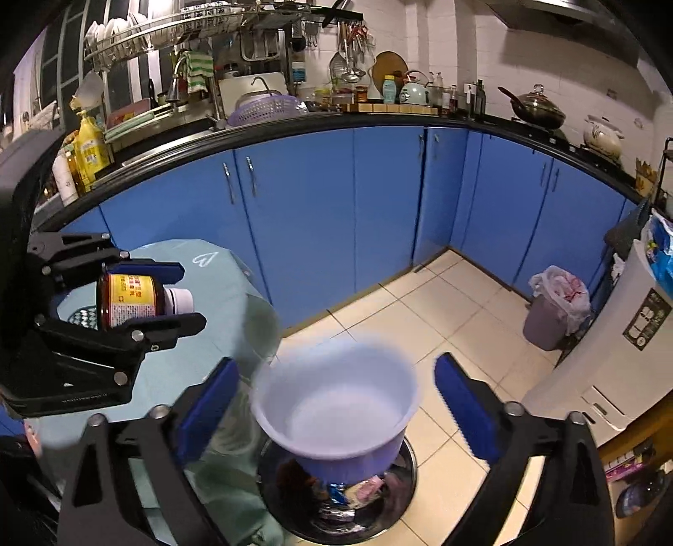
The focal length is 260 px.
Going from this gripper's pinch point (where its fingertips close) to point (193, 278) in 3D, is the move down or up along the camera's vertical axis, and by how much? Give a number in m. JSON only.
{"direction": "up", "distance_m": 0.048}

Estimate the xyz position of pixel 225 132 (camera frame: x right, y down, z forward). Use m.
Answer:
(-0.284, -0.393, 0.537)

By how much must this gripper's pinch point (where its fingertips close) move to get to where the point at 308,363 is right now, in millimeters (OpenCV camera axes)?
(-17, 8, 14)

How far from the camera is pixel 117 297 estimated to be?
4.17 inches

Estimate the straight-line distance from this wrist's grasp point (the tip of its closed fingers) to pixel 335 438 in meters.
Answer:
0.042

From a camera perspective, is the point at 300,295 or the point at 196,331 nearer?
the point at 196,331

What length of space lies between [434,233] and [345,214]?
605mm

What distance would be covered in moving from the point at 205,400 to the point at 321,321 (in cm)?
101.2

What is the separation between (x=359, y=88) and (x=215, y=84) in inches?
28.71

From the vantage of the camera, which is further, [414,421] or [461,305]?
[461,305]

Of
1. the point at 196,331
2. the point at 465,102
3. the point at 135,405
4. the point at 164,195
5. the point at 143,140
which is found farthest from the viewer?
the point at 465,102

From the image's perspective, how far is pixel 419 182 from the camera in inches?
39.04

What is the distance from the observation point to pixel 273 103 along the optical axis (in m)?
0.641

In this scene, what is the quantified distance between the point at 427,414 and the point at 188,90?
136.8cm

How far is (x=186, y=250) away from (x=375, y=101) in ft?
4.259

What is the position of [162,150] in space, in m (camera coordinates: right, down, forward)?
(-0.445, -0.347, 0.487)

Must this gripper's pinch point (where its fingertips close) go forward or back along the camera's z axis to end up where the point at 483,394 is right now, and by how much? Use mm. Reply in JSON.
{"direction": "back", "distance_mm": 53}

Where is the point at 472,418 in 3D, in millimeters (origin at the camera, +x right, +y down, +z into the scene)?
(48, 46, 72)

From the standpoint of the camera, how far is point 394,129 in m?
0.769

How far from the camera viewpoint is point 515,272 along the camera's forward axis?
1.091 m

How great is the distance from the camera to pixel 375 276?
3.818 ft

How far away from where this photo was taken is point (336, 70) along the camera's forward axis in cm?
95.1

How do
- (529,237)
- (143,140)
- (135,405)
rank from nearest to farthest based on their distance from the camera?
(135,405) → (143,140) → (529,237)

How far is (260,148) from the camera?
1.898ft

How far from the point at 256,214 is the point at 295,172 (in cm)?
16.2

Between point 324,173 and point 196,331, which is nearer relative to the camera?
point 196,331

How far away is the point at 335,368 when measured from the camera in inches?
5.68
